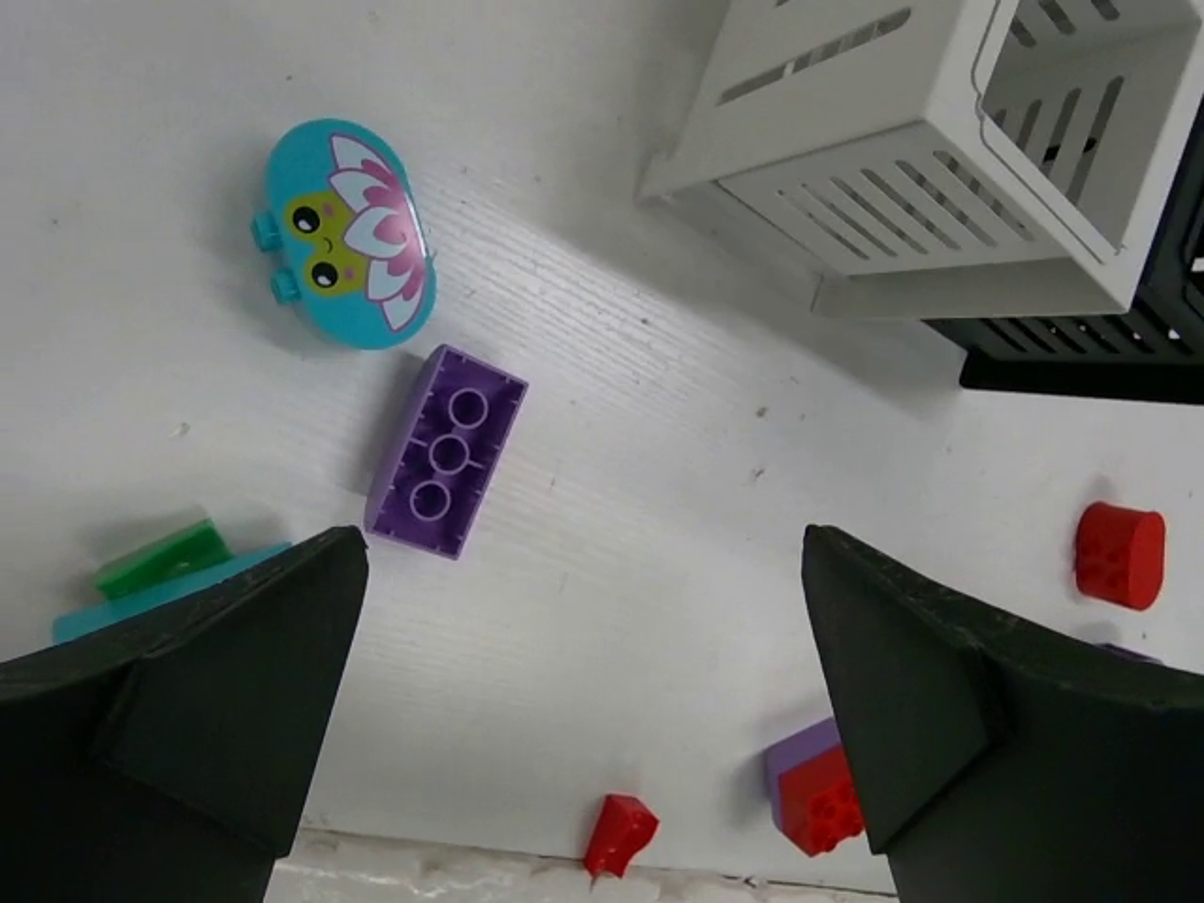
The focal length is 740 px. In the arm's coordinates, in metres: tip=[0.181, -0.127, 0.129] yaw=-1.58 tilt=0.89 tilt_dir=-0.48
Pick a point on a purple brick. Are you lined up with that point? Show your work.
Purple brick: pixel (437, 469)
Where the gripper would land if it went straight down: (436, 480)
Gap right in the image ≈ 0.000 m
Gap up in the image ≈ 0.004 m
Image right, in the arm's axes = (cos(yaw), sin(yaw)) = (cos(-1.58), sin(-1.58)) = (-0.009, -1.000)
Image up, in the arm's axes = (-sin(yaw), cos(yaw)) = (1.000, -0.009)
Move = gap right × image right + gap up × image up = 0.000 × (-0.009, -1.000) + 0.004 × (1.000, -0.009) = (0.004, 0.000) m
Target = tip + move = (0.181, -0.127) + (0.004, 0.000) = (0.185, -0.127) m
Length of the move = √(0.004² + 0.000²) = 0.004 m
Lined up (within 0.02 m)? 0.004 < 0.02, so yes
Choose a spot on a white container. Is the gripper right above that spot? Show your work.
White container: pixel (971, 155)
Where the gripper would land if it went straight down: (436, 480)
Gap right in the image ≈ 0.099 m
Gap up in the image ≈ 0.085 m
Image right, in the arm's axes = (cos(yaw), sin(yaw)) = (cos(-1.58), sin(-1.58)) = (-0.009, -1.000)
Image up, in the arm's axes = (-sin(yaw), cos(yaw)) = (1.000, -0.009)
Move = gap right × image right + gap up × image up = 0.099 × (-0.009, -1.000) + 0.085 × (1.000, -0.009) = (0.084, -0.100) m
Target = tip + move = (0.181, -0.127) + (0.084, -0.100) = (0.265, -0.227) m
Length of the move = √(0.084² + (-0.100)²) = 0.131 m
Lined up (within 0.02 m)? 0.131 ≥ 0.02, so no
